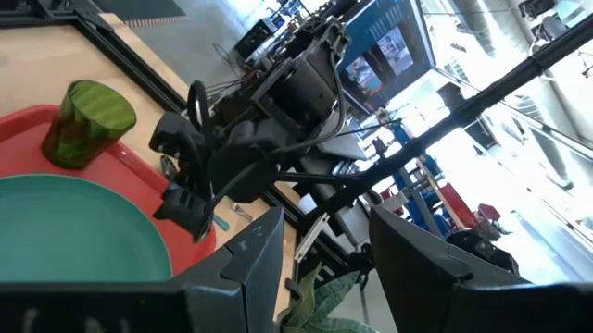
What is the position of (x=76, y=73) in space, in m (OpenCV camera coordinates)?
(-0.412, -0.178, 0.550)

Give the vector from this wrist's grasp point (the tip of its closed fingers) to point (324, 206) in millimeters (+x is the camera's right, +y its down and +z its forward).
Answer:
(61, 85, 719)

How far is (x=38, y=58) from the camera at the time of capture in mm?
503

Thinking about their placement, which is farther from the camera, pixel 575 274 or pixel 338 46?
pixel 575 274

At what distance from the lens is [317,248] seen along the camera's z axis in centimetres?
86.9

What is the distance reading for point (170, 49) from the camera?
8.436 ft

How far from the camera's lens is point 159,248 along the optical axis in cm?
44.5

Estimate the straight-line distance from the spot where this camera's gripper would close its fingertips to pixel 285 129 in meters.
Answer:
0.210

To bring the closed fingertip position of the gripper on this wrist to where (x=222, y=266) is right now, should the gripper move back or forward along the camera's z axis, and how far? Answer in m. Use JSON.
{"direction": "back", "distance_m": 0.047}

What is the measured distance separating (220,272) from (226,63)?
3.590m

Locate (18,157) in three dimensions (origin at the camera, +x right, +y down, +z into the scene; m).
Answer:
(-0.366, -0.015, 0.387)

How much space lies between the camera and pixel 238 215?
0.685 meters

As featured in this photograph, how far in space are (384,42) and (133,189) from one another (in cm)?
100.5

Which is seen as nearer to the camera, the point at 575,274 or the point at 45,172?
the point at 45,172

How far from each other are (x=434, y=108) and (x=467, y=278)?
16.515 ft

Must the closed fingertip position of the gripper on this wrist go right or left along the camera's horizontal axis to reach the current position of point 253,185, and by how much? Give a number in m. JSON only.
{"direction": "left", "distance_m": 0.055}

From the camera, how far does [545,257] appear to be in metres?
4.090

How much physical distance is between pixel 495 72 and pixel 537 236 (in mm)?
2413

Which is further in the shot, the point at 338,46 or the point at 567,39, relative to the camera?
the point at 567,39

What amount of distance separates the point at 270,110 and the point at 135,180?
330mm

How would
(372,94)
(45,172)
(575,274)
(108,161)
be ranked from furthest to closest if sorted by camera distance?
(575,274) → (372,94) → (108,161) → (45,172)

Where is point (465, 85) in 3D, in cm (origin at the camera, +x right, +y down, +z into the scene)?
(245.2, -123.1, 437.3)

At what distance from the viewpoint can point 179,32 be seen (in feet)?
9.412

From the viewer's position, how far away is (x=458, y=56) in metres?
4.290

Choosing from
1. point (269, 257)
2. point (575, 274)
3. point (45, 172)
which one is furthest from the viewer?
point (575, 274)

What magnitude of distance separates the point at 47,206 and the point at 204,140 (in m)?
0.222

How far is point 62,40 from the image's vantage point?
22.42 inches
